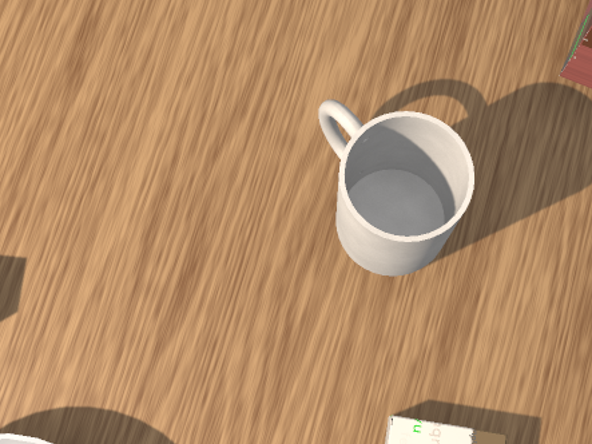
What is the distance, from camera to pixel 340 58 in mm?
682

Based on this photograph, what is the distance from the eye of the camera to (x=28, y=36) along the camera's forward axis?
69.1 cm

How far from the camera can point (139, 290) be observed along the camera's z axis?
25.65 inches

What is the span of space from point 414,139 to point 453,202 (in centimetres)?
4.8

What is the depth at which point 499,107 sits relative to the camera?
67.2cm

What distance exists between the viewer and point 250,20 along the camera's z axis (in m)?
0.69

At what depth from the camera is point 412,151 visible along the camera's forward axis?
0.61m

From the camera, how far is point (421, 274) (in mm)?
649

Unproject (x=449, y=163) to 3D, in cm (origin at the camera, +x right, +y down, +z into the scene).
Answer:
(9.0, -3.4, 58.7)

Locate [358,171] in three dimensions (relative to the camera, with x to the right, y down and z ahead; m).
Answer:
(0.040, -0.032, 0.634)

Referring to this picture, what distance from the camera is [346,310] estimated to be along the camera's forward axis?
25.41 inches

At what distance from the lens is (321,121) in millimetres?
611

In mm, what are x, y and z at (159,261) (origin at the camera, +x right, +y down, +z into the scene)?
(-89, 26, 655)
